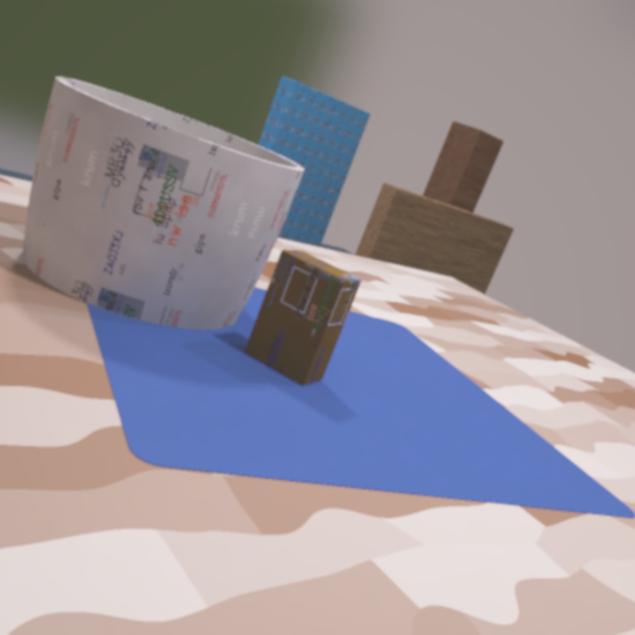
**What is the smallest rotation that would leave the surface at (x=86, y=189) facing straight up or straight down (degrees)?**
87

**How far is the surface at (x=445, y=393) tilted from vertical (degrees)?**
90

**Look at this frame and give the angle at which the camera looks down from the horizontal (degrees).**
14

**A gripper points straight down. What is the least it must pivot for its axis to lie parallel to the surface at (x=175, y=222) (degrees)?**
3

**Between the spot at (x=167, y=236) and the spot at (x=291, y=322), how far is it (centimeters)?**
8

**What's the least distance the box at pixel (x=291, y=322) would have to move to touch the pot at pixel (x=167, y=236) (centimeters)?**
2

